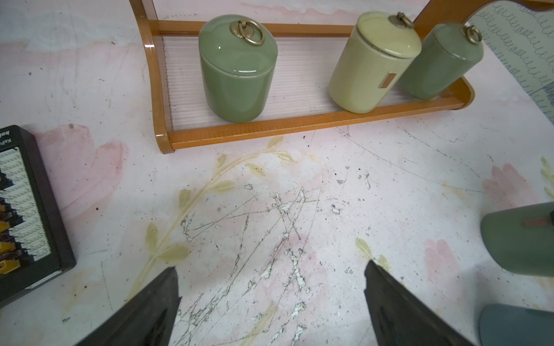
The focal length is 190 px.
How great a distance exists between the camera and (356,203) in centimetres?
25.3

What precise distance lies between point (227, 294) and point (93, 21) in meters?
0.383

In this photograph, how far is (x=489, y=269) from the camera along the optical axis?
0.257 metres

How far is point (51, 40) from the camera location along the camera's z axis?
24.9 cm

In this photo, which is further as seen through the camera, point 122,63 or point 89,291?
point 122,63

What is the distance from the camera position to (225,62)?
16.8 cm

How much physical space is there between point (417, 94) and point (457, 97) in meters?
0.098

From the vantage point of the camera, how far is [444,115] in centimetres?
35.5

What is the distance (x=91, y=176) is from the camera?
7.93 inches

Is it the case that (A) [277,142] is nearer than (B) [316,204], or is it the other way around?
(B) [316,204]

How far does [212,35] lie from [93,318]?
9.71 inches

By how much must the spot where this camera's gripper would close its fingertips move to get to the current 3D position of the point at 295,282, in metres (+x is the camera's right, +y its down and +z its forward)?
(0.023, 0.062, 0.109)

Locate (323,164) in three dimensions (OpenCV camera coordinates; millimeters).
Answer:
(68, -5, 264)

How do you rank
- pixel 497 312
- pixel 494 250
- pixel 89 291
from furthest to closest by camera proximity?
pixel 494 250 > pixel 497 312 > pixel 89 291

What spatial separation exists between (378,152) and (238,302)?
262 millimetres

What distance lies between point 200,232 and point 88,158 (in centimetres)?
14.1

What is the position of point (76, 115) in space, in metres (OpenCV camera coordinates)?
(-0.224, -0.057, 0.221)

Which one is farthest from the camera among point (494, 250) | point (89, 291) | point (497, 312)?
point (494, 250)

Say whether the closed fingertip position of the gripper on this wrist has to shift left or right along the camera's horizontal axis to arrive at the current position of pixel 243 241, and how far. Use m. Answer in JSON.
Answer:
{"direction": "left", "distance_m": 0.032}

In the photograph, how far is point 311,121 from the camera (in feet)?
0.844

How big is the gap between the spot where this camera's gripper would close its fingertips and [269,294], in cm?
12.1

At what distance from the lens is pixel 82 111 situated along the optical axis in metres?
0.224

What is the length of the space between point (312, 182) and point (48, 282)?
0.268 meters

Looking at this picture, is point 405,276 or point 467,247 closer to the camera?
point 405,276

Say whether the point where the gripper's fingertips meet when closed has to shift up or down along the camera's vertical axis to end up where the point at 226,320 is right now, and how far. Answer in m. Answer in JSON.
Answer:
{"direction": "down", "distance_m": 0.082}

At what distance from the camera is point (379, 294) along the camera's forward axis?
0.276 ft

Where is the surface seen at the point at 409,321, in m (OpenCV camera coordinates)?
(0.047, 0.049, 0.067)
